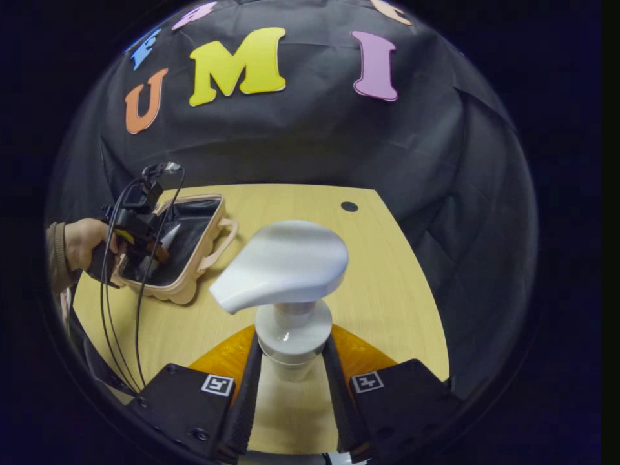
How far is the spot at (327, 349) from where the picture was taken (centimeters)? 9.7
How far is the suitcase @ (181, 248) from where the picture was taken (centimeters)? 41.8
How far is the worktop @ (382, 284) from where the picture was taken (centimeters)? 39.8
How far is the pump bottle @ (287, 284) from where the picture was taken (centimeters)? 6.3
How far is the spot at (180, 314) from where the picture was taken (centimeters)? 30.2
